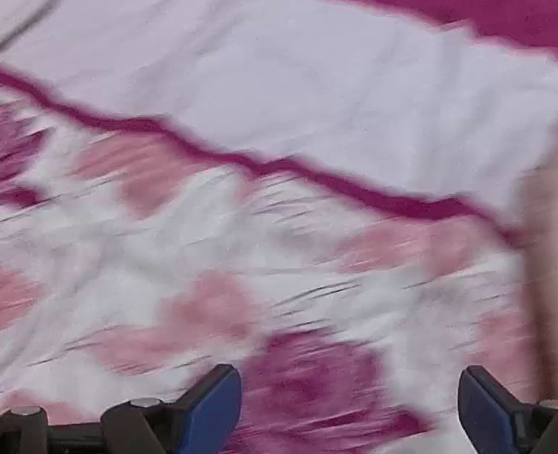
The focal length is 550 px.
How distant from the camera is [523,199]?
10.87 inches

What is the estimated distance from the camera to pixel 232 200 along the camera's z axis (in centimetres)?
26.5

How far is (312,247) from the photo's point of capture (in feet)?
0.825

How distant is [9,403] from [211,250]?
111mm

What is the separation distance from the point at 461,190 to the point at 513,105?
10.6 cm

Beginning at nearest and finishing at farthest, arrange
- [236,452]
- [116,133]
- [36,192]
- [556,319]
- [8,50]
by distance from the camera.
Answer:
[236,452]
[556,319]
[36,192]
[116,133]
[8,50]

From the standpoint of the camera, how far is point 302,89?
12.82 inches

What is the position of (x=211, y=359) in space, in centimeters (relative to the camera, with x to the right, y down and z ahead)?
(-2.7, 5.2, 21.2)

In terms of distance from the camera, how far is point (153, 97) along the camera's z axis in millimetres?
308

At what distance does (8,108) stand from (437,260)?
0.835 feet

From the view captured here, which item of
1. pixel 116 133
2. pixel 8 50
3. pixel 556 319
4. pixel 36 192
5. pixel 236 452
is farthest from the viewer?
pixel 8 50

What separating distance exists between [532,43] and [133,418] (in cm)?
43.7

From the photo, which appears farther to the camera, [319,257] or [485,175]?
[485,175]

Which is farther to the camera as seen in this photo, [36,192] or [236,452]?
[36,192]

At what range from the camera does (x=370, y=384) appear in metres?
0.210

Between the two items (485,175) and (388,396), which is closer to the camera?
(388,396)

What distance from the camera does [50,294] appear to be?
0.221 m

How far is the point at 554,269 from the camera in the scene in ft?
0.804

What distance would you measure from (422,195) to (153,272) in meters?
0.139

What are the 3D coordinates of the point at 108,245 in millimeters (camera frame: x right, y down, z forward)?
(-78, 8, 241)

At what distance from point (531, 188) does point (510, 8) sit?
26.3cm

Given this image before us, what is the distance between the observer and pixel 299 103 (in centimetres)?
31.7

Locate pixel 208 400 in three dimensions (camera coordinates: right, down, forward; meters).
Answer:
(-0.016, 0.038, 0.118)
